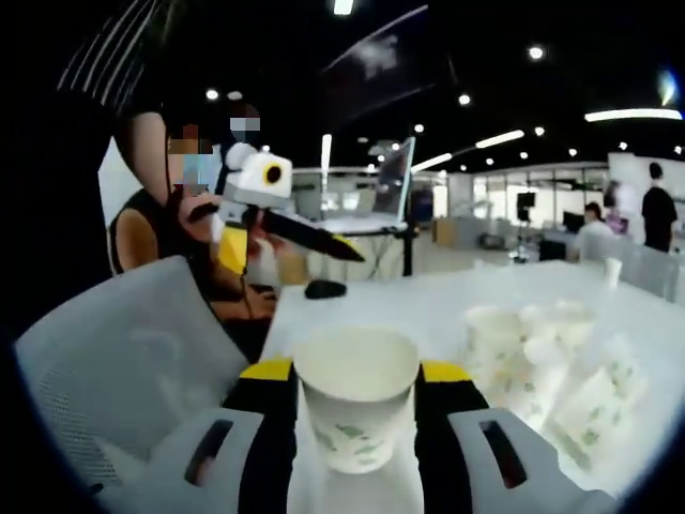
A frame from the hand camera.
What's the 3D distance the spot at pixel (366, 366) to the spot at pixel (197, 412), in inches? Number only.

8.2

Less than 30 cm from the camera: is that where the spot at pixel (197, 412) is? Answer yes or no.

yes

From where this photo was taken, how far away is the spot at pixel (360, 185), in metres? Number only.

5.606

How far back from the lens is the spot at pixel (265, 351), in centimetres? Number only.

29.4

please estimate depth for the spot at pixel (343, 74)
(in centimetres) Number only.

65.2

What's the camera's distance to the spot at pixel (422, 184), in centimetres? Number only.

524.3

